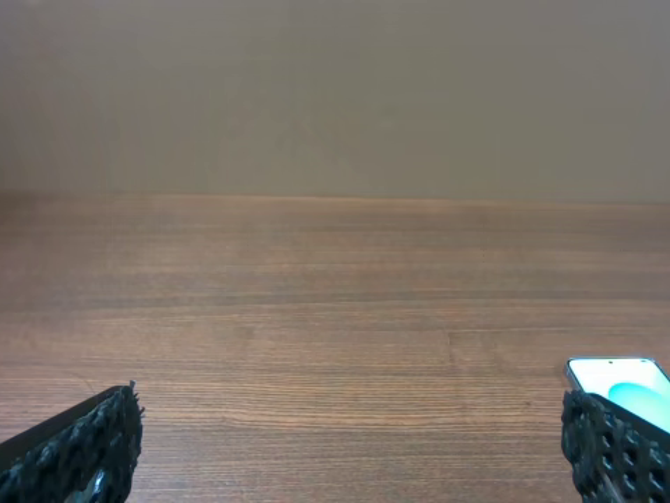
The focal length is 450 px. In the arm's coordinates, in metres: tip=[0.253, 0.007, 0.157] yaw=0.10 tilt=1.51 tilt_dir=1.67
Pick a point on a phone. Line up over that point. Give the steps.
Phone: pixel (628, 379)
Where the gripper would land: below the image
Error right in the image ≈ 0.201 m
Error up in the image ≈ 0.176 m
Image right, in the arm's axes = (cos(yaw), sin(yaw)) = (cos(0.10), sin(0.10)) = (0.995, 0.100)
Image up, in the arm's axes = (-sin(yaw), cos(yaw)) = (-0.100, 0.995)
Move = error right × image right + error up × image up = 0.201 × (0.995, 0.100) + 0.176 × (-0.100, 0.995) = (0.182, 0.195) m
Goal = tip + move = (0.253, 0.007) + (0.182, 0.195) = (0.435, 0.202) m
Length of the move = √(0.182² + 0.195²) = 0.267 m
Lined up already (within 0.02 m)? 0.267 ≥ 0.02, so no
